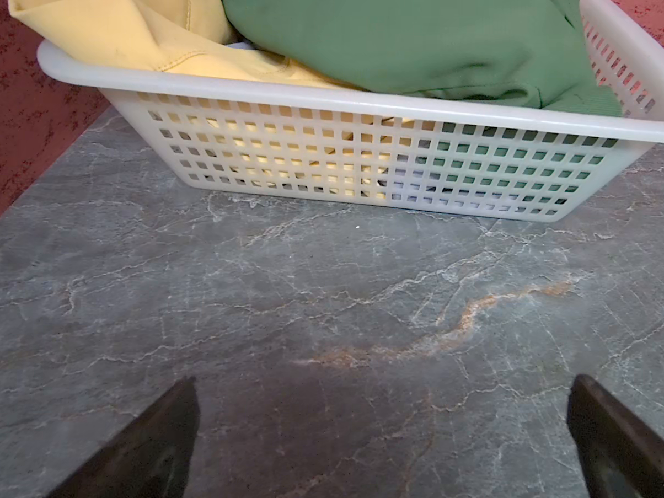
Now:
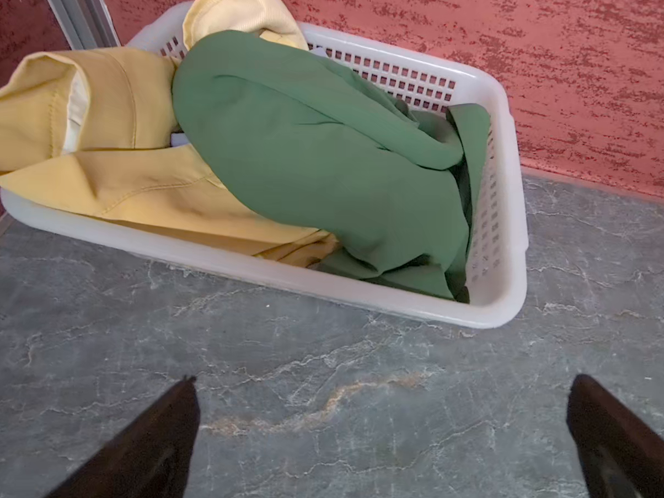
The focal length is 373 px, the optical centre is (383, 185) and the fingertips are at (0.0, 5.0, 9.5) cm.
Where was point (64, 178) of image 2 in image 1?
[119, 17]
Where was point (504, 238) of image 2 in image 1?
[652, 74]
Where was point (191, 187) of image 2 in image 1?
[260, 74]
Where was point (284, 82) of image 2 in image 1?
out of view
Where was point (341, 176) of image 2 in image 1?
[443, 11]
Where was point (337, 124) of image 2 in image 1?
out of view
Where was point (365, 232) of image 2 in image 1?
[497, 53]
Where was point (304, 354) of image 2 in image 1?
[415, 271]
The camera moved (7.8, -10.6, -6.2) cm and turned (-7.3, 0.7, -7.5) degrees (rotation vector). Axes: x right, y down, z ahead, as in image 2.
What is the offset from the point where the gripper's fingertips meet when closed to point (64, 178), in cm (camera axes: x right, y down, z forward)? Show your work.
Match in image 1: (119, 17)
Lens distortion: small
With the camera's turn undone = (119, 17) rotated by (7.3, -0.7, 7.5) degrees = (121, -83)
Parallax in y = -83 − 178 = -261 px
Pixels from centre = -83 − 185 = -268 px
Depth = (focal length × move down − pixels from centre × move ahead) ÷ parallax = (373 × (-10.6) − (-268) × (-6.2)) ÷ (-261) = (-3953.8 − 1661.6) ÷ (-261) = -5615.4 ÷ (-261) = 21.5 cm
Right of the camera = (x − centre x) × depth ÷ focal length = (64 − 383) × 21.5 ÷ 373 = -18.4 cm
Down from the camera = (y − centre y) × depth ÷ focal length = (178 − 185) × 21.5 ÷ 373 = -0.4 cm
From the fingertips = (right, down, depth) − fingertips = (-18.4, -0.4, 21.5) − (0.0, 5.0, 9.5) = (-18.4, -5.4, 12.0) cm
Between the fingers? no
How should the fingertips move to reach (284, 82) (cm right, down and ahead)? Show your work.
Match in image 1: out of view, so can't triangulate
Estimated depth ≈ 28.5 cm
Right of the camera ≈ -7.5 cm
Down from the camera ≈ -7.4 cm
From the fingertips = (right, down, depth) − fingertips = (-7.5, -7.4, 28.5) − (0.0, 5.0, 9.5) = (-7.5, -12.4, 19.0) cm
Between the fingers? no
